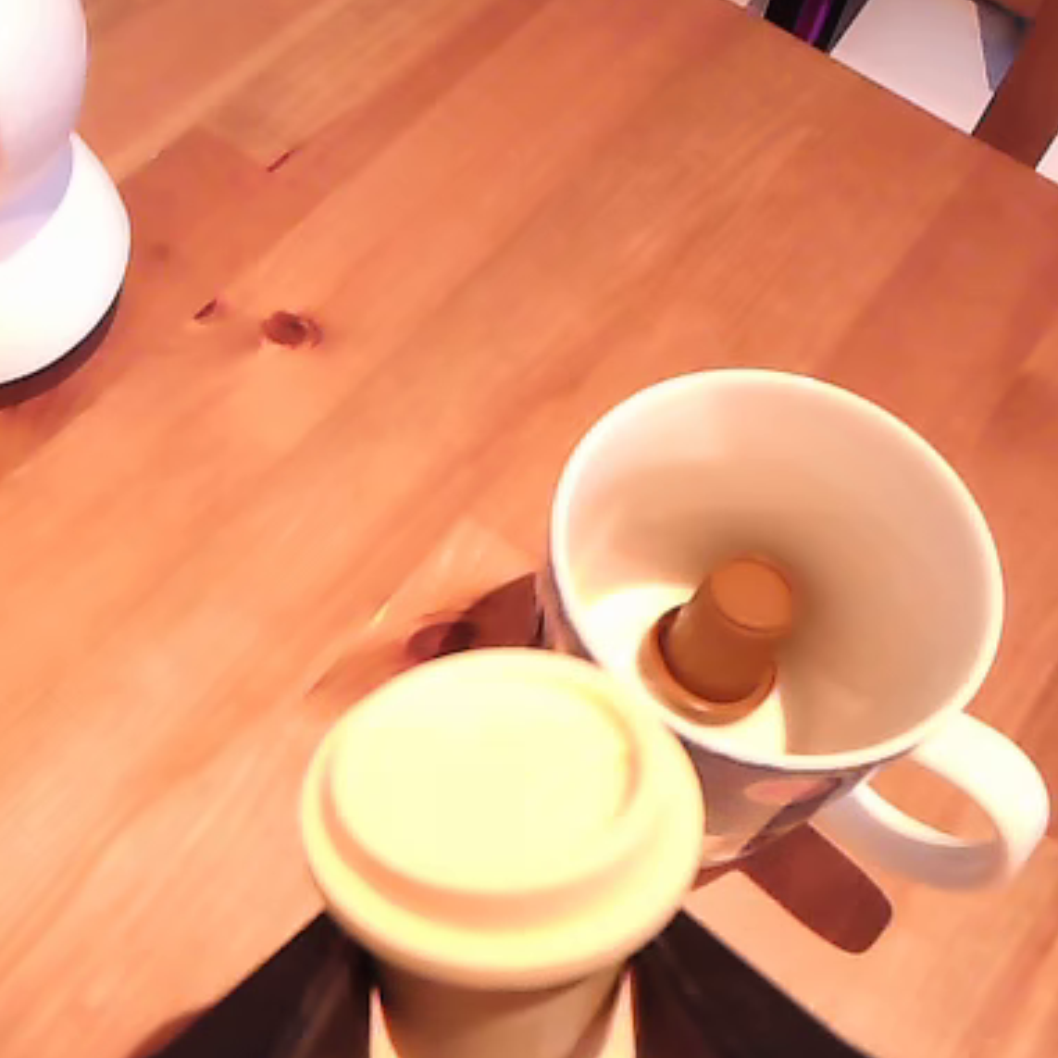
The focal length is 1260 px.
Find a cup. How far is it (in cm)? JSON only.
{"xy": [501, 812], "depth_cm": 10.0}
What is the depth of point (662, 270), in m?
0.36
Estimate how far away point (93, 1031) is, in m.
0.25
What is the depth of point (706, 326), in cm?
35.2
